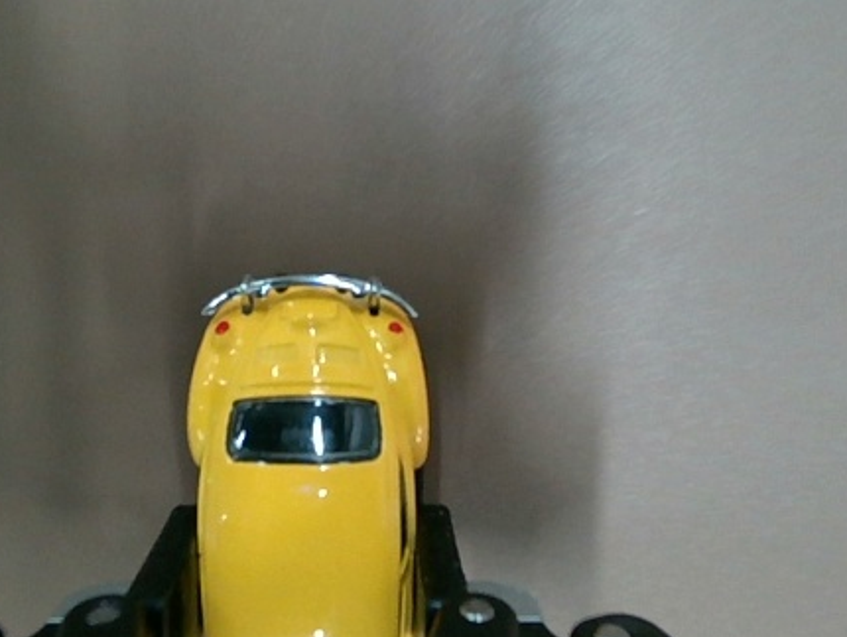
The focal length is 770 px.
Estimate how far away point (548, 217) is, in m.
0.151
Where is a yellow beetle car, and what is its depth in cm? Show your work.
Location: (308, 407)
Edge pixels: (199, 498), (416, 498)
Span in the image = 416 - 199 = 217 px
Physical span ≈ 3.7 cm
Depth = focal length × physical span / span in the image = 770 × 3.7 / 217 = 13.1 cm
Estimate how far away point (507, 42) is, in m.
0.146
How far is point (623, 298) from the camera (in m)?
0.153
